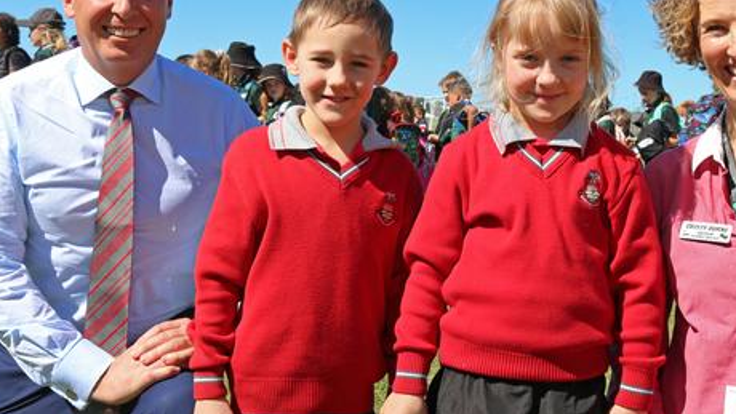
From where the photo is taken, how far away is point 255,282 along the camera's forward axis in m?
2.40

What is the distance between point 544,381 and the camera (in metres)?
2.23

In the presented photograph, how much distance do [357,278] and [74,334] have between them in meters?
0.75

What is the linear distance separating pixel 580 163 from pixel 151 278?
1171 millimetres

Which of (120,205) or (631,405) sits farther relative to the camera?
(120,205)

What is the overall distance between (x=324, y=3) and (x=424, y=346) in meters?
0.88

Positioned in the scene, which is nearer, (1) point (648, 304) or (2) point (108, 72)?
(1) point (648, 304)

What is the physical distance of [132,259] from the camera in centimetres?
260

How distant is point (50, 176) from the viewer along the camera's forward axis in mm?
2591

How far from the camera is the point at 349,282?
239cm

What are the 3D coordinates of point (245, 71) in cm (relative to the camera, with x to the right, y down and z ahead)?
(-130, -145, 1049)

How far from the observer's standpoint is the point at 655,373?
219 centimetres

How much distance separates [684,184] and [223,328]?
3.84 feet

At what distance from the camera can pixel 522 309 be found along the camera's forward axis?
7.32 feet

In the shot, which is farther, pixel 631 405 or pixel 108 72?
pixel 108 72

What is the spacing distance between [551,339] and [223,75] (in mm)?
7712

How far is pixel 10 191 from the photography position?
2565 millimetres

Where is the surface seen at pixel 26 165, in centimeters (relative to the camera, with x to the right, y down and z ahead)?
(-88, -11, 258)

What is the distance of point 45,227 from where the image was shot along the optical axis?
8.58ft

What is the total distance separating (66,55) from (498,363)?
4.92ft

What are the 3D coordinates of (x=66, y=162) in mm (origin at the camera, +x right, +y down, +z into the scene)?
(-785, -117, 2598)
